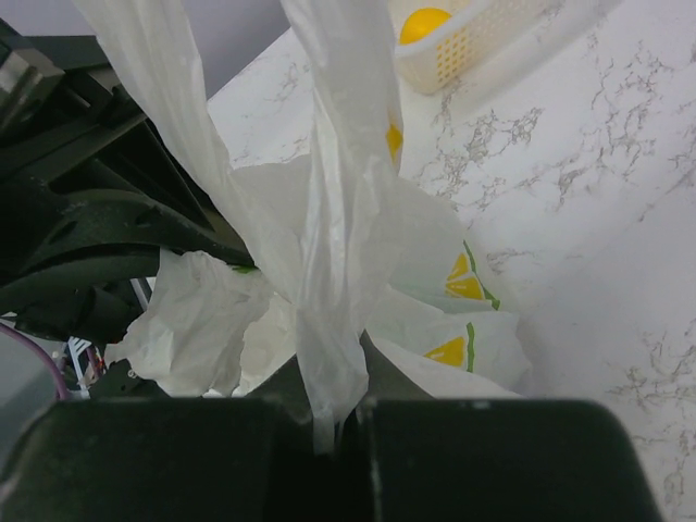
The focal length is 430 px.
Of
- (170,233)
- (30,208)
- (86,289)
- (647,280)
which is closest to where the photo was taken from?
(30,208)

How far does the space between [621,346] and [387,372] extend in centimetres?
33.0

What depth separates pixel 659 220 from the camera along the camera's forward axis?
0.367 metres

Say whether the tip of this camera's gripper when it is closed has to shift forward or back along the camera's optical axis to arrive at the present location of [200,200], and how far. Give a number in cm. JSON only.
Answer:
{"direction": "forward", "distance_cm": 2.4}

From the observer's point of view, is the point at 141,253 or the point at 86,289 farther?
the point at 86,289

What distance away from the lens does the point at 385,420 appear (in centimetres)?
3.3

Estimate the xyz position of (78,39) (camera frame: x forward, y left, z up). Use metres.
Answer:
(0.121, 0.077, 0.064)

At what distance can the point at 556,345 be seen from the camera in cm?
35.7

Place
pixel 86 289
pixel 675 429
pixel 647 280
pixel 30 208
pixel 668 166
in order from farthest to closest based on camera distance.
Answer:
1. pixel 86 289
2. pixel 668 166
3. pixel 647 280
4. pixel 675 429
5. pixel 30 208

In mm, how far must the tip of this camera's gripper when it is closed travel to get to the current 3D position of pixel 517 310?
279

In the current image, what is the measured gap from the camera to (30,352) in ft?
1.950

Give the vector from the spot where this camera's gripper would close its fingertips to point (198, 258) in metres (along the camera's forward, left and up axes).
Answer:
(0.014, 0.055, 0.022)

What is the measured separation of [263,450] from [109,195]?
0.096 meters

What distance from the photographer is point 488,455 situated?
31mm

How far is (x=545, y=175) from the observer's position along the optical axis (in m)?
0.423

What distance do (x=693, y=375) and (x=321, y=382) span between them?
1.165ft

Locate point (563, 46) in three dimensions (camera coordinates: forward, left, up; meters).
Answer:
(0.480, -0.249, 0.246)

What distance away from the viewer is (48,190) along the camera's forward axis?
0.296ft

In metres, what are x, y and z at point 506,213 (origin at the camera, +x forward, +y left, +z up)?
(0.422, -0.159, 0.048)

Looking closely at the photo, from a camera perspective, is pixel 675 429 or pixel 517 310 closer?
pixel 675 429

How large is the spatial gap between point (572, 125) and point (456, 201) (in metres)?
0.142

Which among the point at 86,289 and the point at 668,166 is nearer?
the point at 668,166

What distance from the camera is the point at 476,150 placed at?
1.524 ft

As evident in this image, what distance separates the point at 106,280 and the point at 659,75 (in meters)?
0.523

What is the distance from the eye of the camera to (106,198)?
104mm

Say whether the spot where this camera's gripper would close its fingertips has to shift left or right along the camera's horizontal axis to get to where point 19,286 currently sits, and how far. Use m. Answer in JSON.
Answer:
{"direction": "left", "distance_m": 0.080}

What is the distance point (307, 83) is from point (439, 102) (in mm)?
211
